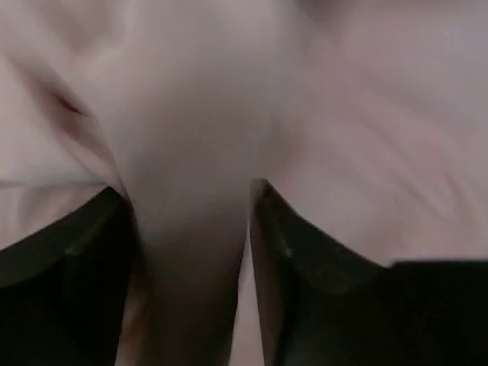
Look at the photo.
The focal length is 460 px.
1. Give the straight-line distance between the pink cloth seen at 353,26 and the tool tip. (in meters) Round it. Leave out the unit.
0.08
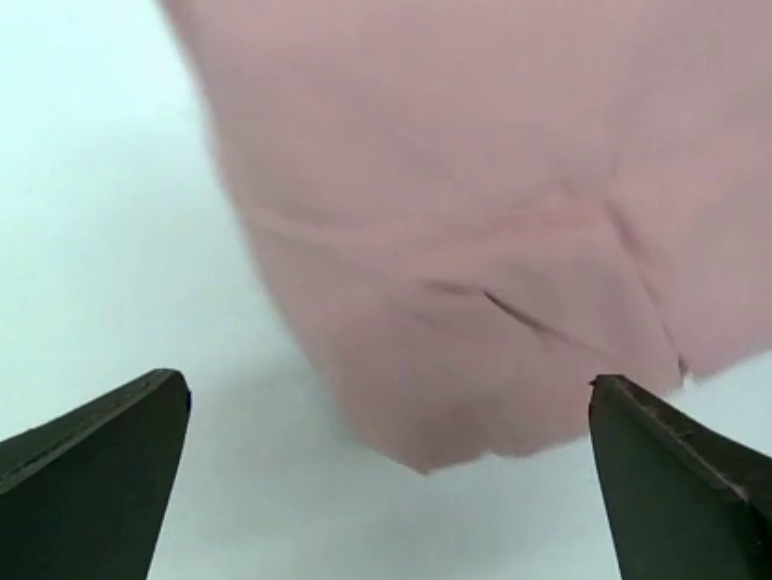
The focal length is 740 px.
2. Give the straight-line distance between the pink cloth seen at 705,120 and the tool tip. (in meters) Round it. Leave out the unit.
0.17
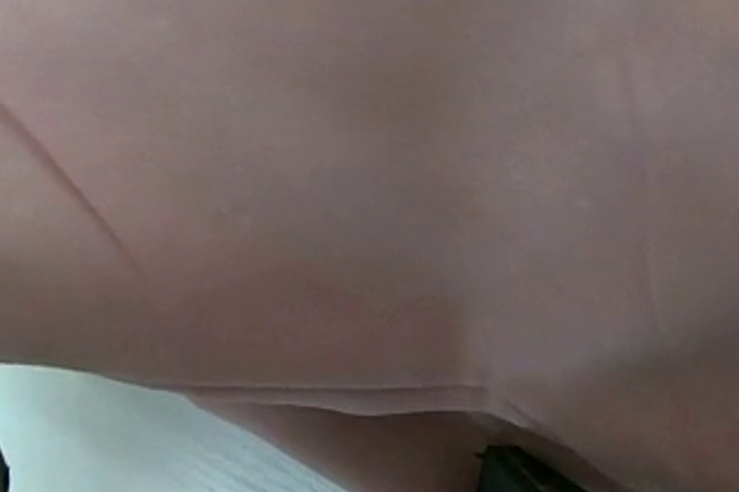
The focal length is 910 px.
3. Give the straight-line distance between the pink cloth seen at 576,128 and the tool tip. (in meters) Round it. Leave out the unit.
0.07
